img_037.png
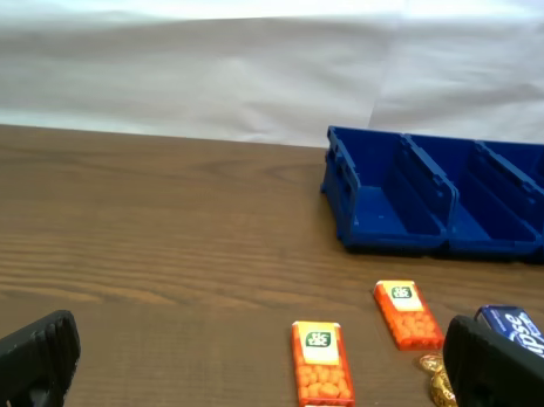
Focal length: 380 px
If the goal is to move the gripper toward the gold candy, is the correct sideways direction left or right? right
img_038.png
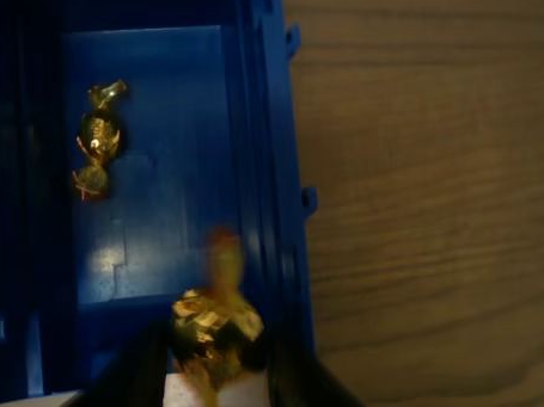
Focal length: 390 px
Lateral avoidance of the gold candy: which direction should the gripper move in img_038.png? right
